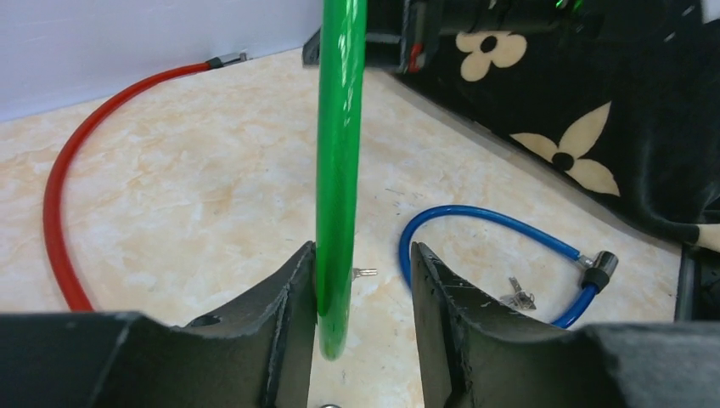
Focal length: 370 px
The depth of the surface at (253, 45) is 670mm.
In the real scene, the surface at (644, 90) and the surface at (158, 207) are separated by 575mm, point to point.
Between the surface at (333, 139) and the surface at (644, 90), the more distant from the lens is the surface at (644, 90).
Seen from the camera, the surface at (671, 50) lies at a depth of 424mm.
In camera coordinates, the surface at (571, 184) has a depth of 551mm.
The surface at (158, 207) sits 373mm from the camera.
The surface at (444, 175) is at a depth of 508mm.
